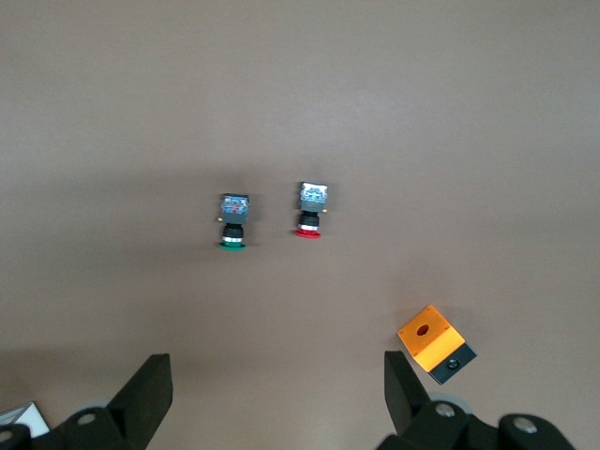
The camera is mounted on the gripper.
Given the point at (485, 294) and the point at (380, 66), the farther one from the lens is the point at (485, 294).
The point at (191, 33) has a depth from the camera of 46.9 cm.
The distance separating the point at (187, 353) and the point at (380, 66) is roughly 51.4 cm.
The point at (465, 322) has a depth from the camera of 58.4 cm.
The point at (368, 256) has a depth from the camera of 55.1 cm.
